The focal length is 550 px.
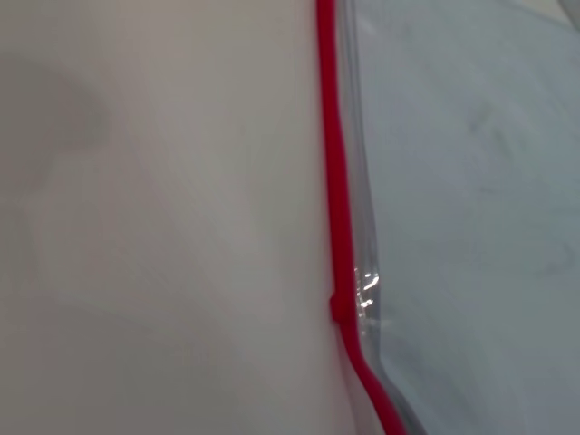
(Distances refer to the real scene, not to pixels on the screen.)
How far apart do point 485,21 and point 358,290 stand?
8.52 inches

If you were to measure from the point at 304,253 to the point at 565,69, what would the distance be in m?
0.252

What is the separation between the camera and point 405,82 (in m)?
0.296

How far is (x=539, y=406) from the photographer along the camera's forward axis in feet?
0.849

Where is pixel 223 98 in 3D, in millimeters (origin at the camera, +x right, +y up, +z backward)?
(-32, 53, -241)

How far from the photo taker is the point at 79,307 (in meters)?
0.183

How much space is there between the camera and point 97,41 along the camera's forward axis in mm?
225

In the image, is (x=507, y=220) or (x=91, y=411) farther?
(x=507, y=220)

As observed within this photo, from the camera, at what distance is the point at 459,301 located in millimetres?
255

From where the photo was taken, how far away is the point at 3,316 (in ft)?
0.565

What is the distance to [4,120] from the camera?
7.72 inches

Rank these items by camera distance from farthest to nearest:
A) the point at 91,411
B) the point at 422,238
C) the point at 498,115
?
the point at 498,115
the point at 422,238
the point at 91,411

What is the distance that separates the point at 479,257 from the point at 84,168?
18.4 cm

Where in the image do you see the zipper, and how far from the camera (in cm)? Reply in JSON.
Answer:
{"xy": [331, 181], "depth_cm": 24.8}

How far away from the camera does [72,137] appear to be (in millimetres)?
204

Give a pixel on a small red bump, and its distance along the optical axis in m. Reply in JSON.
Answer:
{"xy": [335, 307], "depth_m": 0.225}

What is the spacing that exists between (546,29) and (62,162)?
0.333m

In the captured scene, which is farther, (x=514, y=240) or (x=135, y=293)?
(x=514, y=240)

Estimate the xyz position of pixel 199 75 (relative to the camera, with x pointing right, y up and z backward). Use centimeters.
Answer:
(-4.2, 6.3, -24.1)
